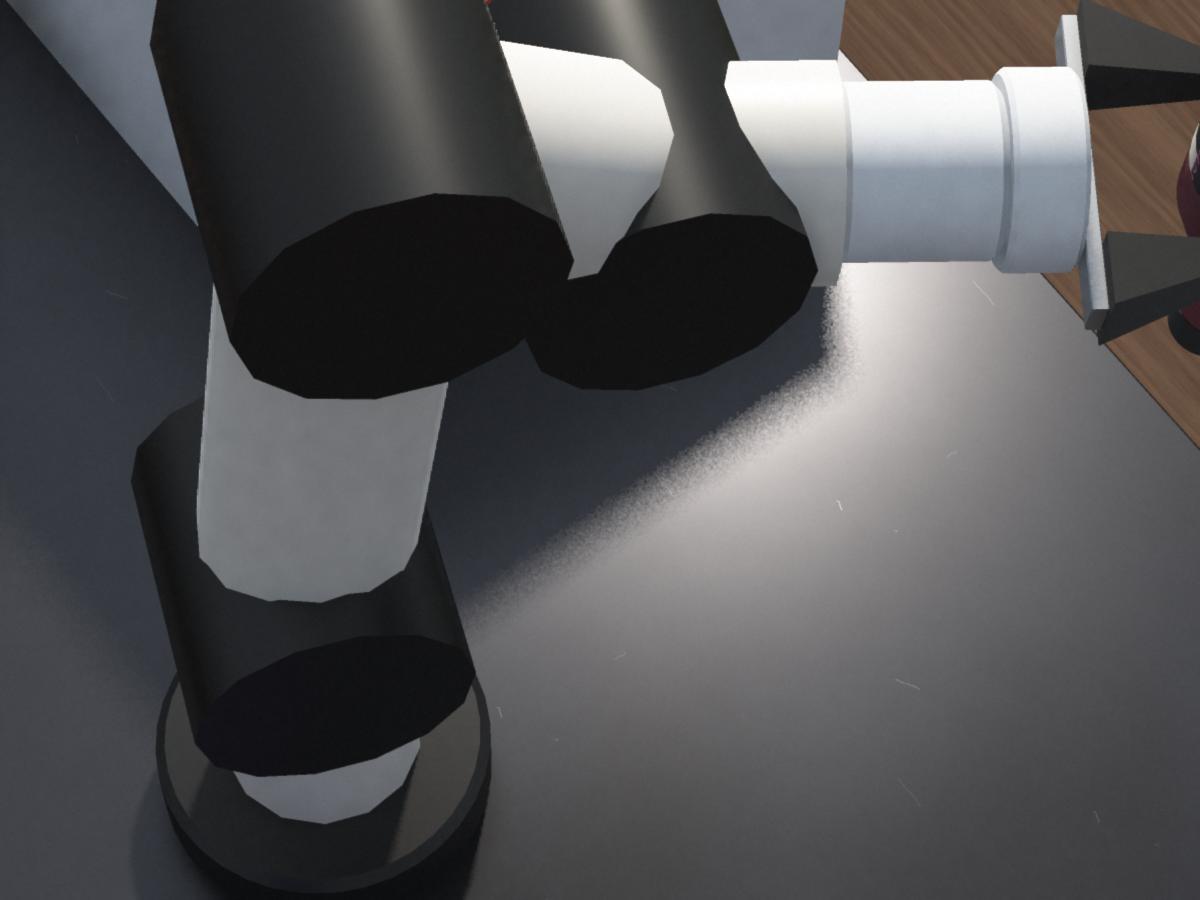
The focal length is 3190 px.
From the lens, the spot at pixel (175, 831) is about 1.26 metres away.
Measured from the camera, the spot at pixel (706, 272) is 1.04 metres away.
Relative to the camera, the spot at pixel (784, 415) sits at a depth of 1.37 metres.
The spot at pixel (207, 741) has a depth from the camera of 1.11 metres.
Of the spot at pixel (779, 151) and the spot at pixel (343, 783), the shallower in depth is the spot at pixel (779, 151).
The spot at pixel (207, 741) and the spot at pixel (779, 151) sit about 0.29 metres from each other.
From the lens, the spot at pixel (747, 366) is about 1.38 metres away.
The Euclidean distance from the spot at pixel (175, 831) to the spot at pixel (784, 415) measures 0.32 metres.
